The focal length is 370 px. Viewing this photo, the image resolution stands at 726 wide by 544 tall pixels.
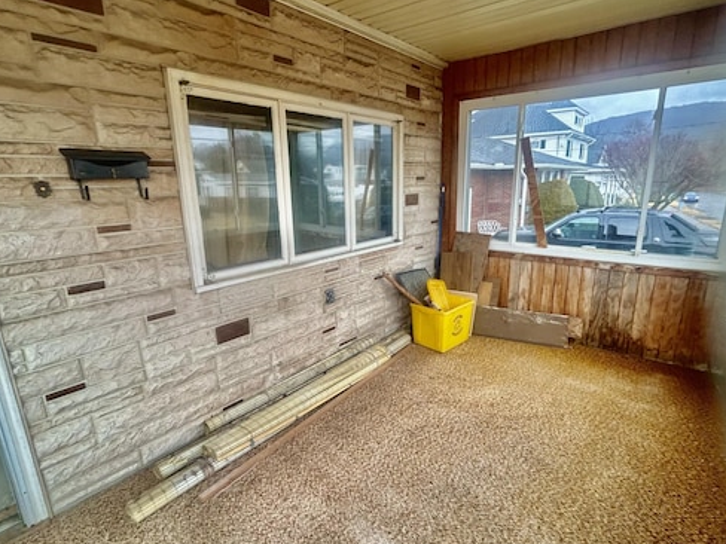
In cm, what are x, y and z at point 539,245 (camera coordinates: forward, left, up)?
(351, -168, 24)

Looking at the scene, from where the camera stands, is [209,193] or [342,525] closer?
[342,525]

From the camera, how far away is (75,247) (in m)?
1.65

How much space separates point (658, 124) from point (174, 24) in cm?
333

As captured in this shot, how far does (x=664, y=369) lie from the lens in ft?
9.52

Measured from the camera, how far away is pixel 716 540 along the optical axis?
1.49 metres

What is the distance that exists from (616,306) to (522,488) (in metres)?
2.12

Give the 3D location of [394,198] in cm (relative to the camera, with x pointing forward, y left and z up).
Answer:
(341, -30, 67)

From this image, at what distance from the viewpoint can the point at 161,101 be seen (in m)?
1.84

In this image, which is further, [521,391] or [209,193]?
[521,391]

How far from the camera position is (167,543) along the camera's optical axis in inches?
62.4

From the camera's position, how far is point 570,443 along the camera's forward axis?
2089mm

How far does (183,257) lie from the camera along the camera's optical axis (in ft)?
6.52

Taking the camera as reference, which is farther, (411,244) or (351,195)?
(411,244)

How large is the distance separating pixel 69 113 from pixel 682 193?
3909 millimetres

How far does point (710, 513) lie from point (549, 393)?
1.03 m

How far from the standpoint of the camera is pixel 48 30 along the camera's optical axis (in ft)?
4.99

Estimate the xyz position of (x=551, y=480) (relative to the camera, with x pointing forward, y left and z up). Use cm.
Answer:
(183, -95, -105)

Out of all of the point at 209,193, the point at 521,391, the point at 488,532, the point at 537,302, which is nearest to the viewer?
the point at 488,532

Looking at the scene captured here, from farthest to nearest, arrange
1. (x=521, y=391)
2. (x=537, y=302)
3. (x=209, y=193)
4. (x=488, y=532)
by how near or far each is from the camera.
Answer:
(x=537, y=302) > (x=521, y=391) > (x=209, y=193) > (x=488, y=532)

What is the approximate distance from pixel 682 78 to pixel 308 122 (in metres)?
2.72

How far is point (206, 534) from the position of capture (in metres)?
1.62

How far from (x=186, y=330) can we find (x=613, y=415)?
104 inches
